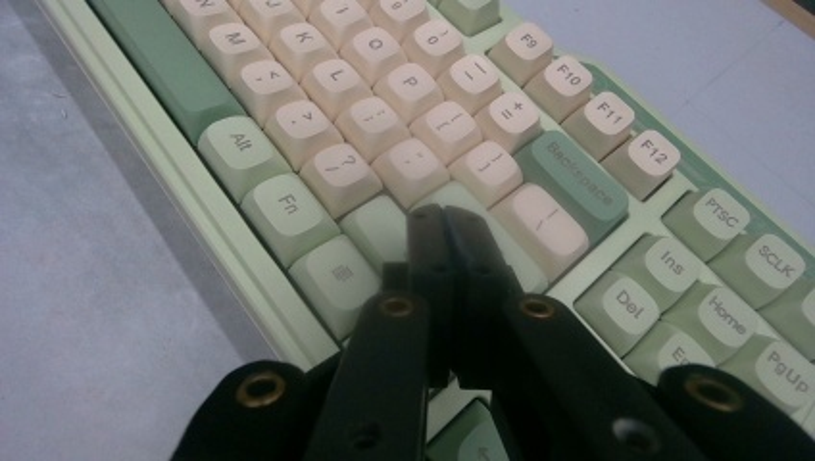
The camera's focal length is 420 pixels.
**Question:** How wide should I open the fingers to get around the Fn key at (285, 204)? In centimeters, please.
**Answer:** 1.6 centimeters

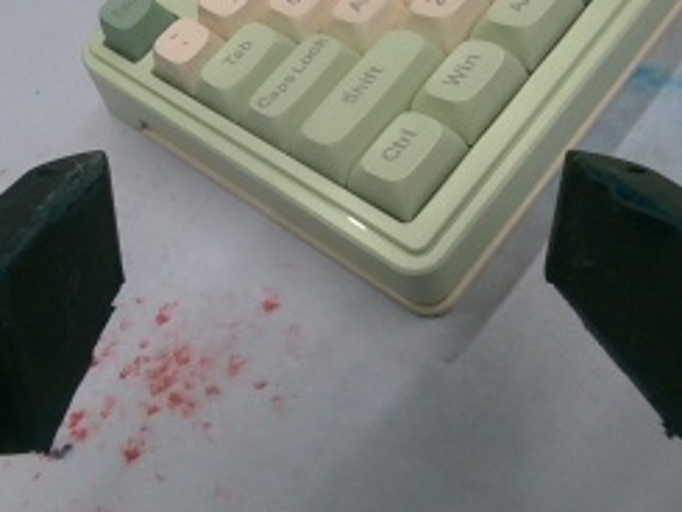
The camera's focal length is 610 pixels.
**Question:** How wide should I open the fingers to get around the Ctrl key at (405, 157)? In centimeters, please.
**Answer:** 1.7 centimeters

